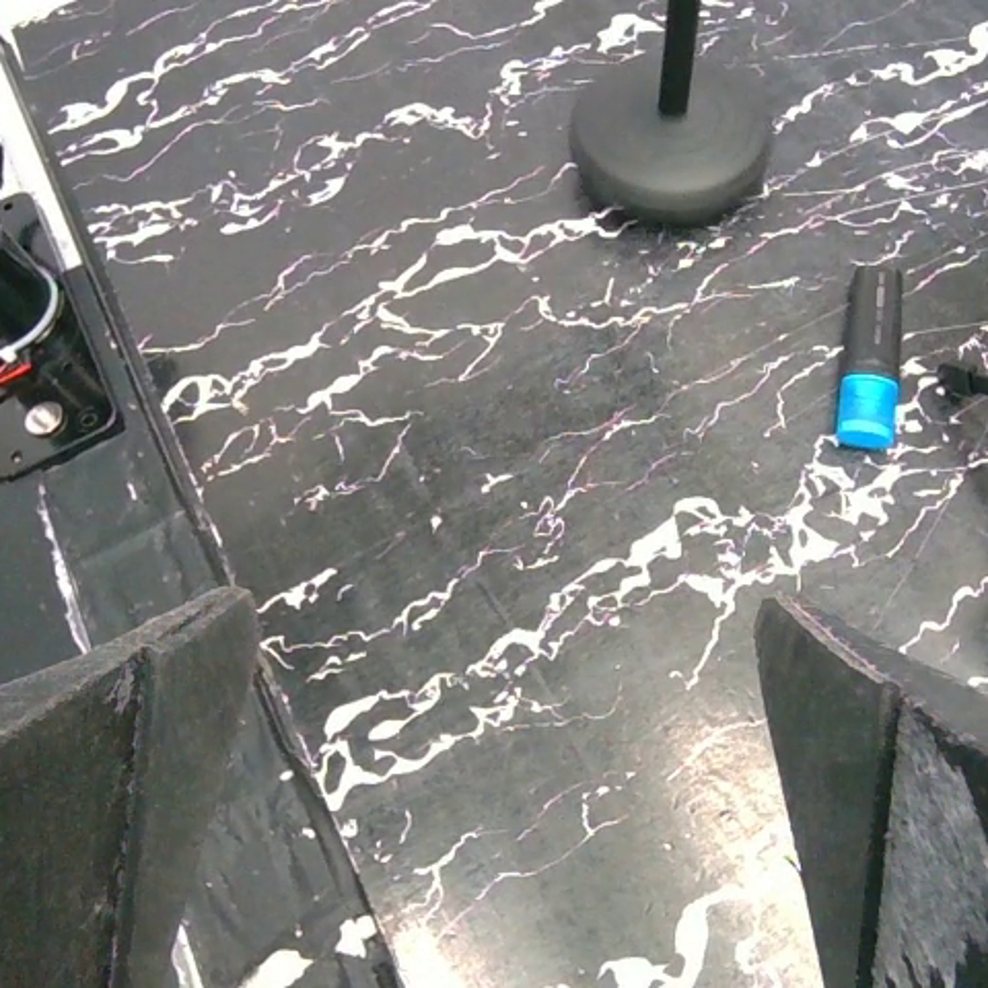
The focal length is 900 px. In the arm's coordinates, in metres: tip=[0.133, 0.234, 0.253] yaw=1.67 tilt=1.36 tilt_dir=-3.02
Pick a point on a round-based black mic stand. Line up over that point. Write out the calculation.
Round-based black mic stand: pixel (672, 128)
Going straight down, the gripper lands at: (586, 822)
Gap right in the picture ≈ 0.059 m
Gap up in the picture ≈ 0.350 m
Picture right, in the arm's axes = (cos(yaw), sin(yaw)) = (cos(1.67), sin(1.67)) = (-0.099, 0.995)
Picture up, in the arm's axes = (-sin(yaw), cos(yaw)) = (-0.995, -0.099)
Move = gap right × picture right + gap up × picture up = 0.059 × (-0.099, 0.995) + 0.350 × (-0.995, -0.099) = (-0.354, 0.024) m
New position = tip + move = (0.133, 0.234) + (-0.354, 0.024) = (-0.221, 0.258) m
Distance to move = √((-0.354)² + 0.024²) = 0.355 m
Lined up before moving (within 0.02 m)? 0.355 ≥ 0.02, so no
